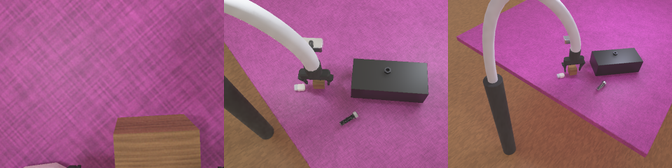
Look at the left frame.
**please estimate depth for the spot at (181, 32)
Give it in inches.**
Depth: 5.9 in.

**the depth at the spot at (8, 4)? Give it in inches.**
6.1 in.

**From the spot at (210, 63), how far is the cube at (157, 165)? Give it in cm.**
Looks like 6.6 cm.

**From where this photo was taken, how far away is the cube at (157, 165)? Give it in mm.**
119 mm or so.

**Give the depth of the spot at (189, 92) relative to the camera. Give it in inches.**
The camera is 6.0 in from the spot at (189, 92).

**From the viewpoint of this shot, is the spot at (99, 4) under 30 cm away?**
yes

